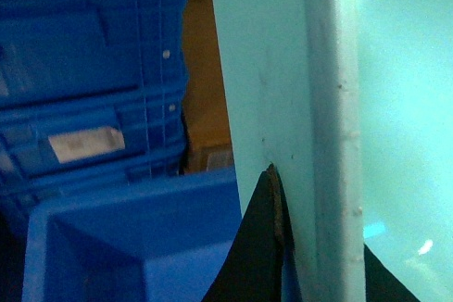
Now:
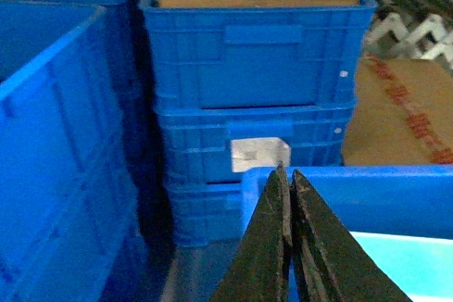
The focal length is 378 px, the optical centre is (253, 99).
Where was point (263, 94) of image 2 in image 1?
[72, 86]
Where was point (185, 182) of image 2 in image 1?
[0, 181]
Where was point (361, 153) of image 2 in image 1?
[206, 117]
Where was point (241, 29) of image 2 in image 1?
[15, 21]
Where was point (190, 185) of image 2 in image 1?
[8, 184]
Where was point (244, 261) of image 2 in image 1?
on the gripper
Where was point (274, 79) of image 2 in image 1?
[82, 69]
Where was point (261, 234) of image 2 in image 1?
on the gripper
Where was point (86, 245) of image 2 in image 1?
out of view
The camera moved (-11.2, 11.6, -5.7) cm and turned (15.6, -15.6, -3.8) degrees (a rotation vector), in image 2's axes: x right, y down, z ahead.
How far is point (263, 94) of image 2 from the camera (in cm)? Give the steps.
Match in image 1: (72, 86)
Lens distortion: small
With the camera's turn undone = (72, 86) rotated by (-15.6, 15.6, 3.8) degrees = (182, 180)
Disparity in y = 180 − 94 = 86 px
Pixels from centre = 180 − 99 = 81 px
Depth = (focal length × move down − pixels from centre × move ahead) ÷ disparity = (378 × 11.6 − 81 × (-5.7)) ÷ 86 = (4384.8 − (-461.7)) ÷ 86 = 4846.5 ÷ 86 = 56.4 cm
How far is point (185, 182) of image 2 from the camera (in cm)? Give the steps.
Match in image 1: (0, 181)
Lens distortion: small
With the camera's turn undone = (0, 181) rotated by (-15.6, 15.6, 3.8) degrees = (106, 265)
Disparity in y = 265 − 182 = 83 px
Pixels from centre = 265 − 99 = 166 px
Depth = (focal length × move down − pixels from centre × move ahead) ÷ disparity = (378 × 11.6 − 166 × (-5.7)) ÷ 83 = (4384.8 − (-946.2)) ÷ 83 = 5331 ÷ 83 = 64.2 cm
